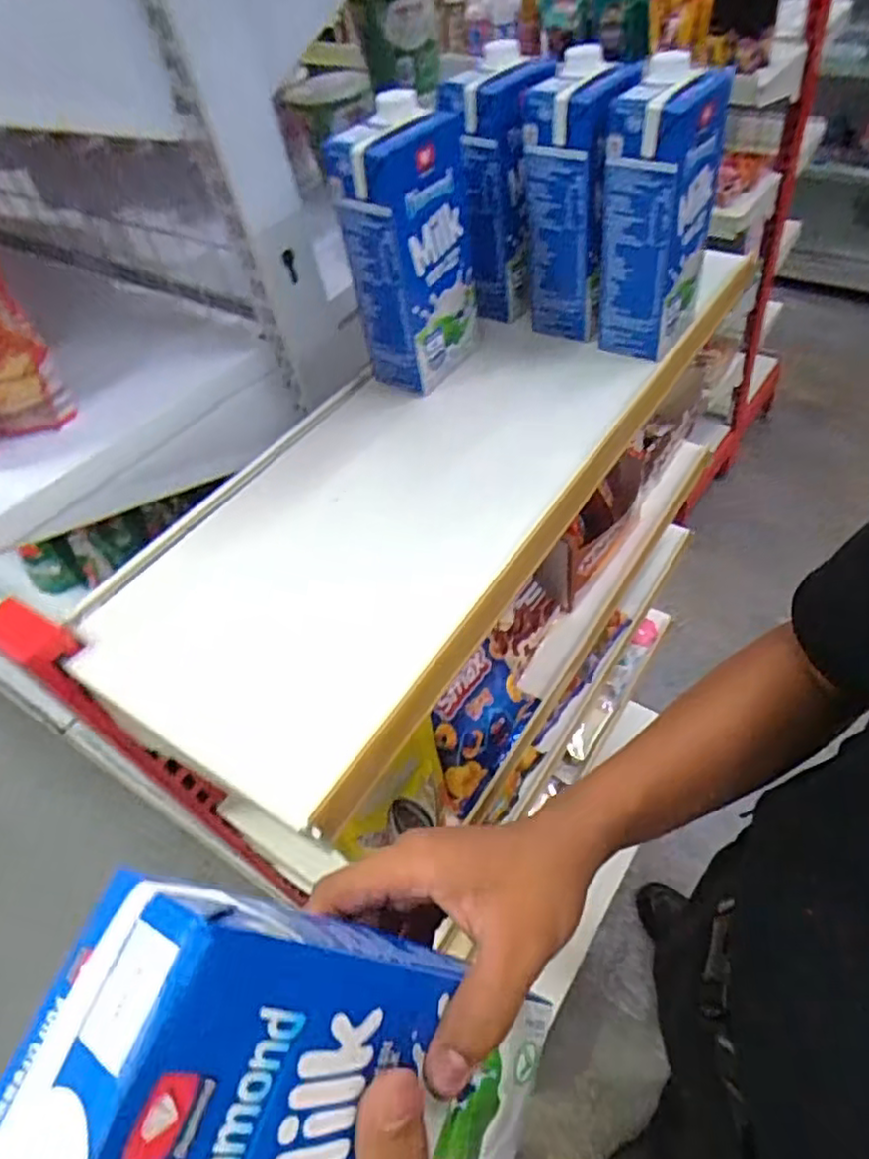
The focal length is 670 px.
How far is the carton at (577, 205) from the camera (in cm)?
56.7
